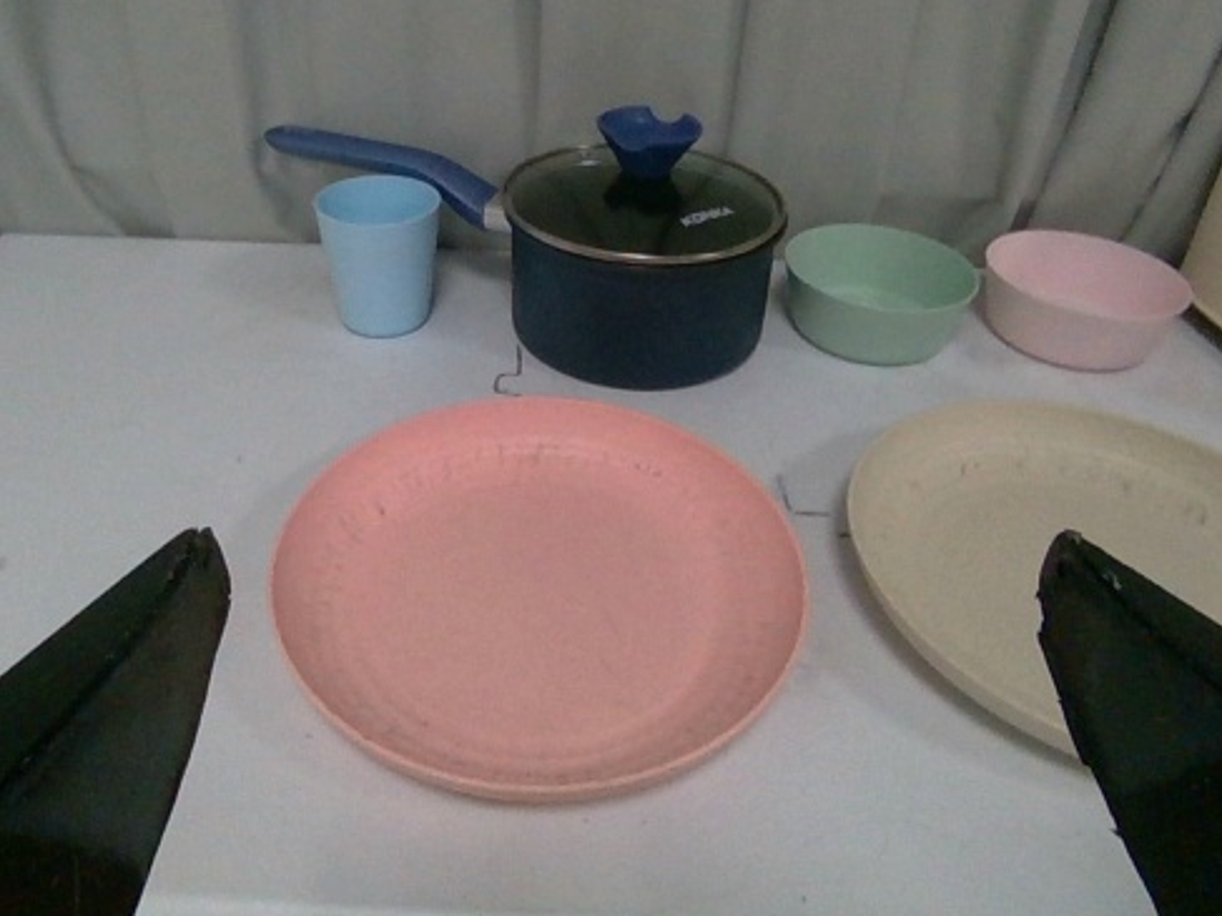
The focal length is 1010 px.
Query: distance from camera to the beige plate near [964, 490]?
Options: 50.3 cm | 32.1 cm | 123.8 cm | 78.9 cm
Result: 50.3 cm
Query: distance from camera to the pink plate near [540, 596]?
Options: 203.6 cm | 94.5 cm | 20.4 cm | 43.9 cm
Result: 43.9 cm
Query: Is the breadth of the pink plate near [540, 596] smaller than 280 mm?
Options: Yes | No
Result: Yes
